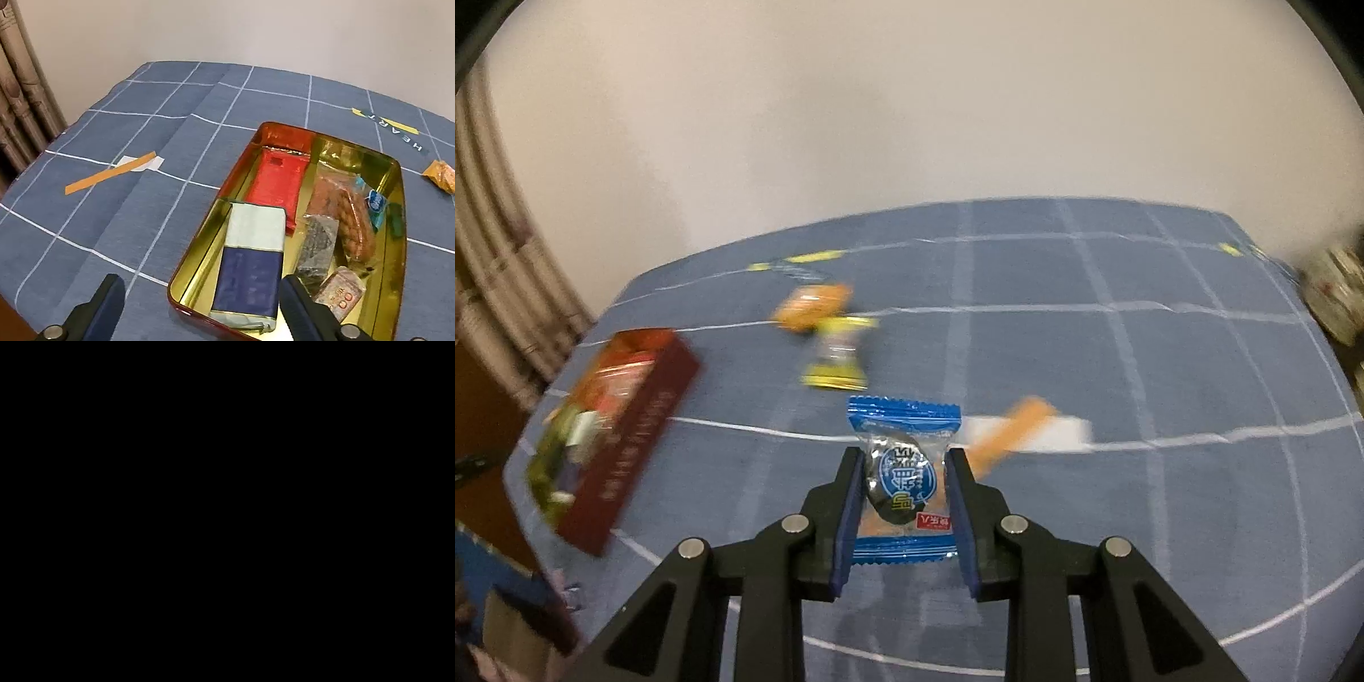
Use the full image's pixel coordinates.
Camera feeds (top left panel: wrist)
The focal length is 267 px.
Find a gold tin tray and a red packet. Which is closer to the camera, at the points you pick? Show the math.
Gold tin tray: pixel (390, 261), depth ≈ 20.5 cm
Red packet: pixel (279, 185), depth ≈ 28.0 cm
Compare the depths: 20.5 < 28.0
Closer: gold tin tray
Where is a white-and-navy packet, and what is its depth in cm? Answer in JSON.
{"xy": [251, 261], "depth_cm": 22.4}
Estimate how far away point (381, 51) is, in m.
0.36
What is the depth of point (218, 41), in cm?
50.3
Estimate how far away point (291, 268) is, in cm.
23.8
